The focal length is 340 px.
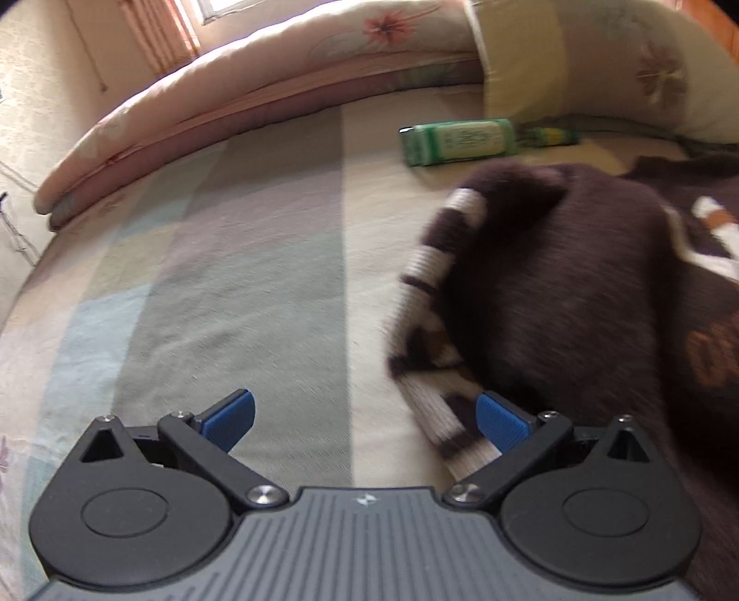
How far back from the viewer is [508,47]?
32.5 centimetres

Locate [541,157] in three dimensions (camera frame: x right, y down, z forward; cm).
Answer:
(21.1, -18.5, 34.4)

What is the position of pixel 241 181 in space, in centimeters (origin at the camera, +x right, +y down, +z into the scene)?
(-18.1, -19.0, 45.3)

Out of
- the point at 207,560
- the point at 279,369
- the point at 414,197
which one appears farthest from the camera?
the point at 414,197

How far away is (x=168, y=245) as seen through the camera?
39.6 cm

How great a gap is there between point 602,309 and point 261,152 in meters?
0.537

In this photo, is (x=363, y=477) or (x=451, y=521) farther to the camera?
(x=363, y=477)

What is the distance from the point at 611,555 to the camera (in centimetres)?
3.5

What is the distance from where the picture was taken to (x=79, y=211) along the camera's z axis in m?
0.666

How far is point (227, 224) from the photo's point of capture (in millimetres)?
384

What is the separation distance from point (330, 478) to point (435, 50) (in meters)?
0.658

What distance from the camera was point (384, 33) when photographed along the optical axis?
439 mm

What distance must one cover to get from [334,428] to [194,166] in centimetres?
58.5

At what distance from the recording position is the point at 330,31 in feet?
1.438

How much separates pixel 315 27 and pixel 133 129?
44.3 centimetres

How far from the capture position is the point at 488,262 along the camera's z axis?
192 mm

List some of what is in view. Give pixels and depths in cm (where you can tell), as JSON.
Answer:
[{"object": "rolled pink quilt", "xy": [231, 82], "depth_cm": 50.5}, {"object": "checked bedsheet", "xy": [240, 277], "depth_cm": 31.6}, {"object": "green packet", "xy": [457, 141], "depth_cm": 34.4}, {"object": "brown sweater", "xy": [577, 296], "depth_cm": 15.0}, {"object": "floral pillow", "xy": [601, 60]}]

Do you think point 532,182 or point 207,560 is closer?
point 207,560
